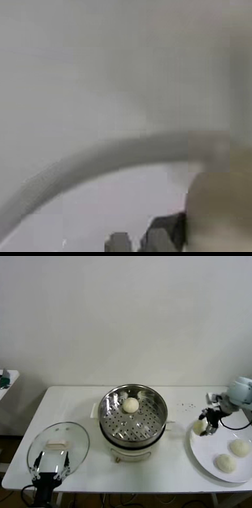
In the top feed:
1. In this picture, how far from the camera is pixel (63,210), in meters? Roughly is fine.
0.32 meters
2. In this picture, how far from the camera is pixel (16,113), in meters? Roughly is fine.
0.36 meters
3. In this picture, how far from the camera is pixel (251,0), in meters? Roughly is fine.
0.34 meters
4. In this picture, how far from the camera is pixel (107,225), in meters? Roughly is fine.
0.32 meters
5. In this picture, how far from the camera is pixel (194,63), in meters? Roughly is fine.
0.34 meters
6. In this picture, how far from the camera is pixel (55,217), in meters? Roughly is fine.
0.32 meters
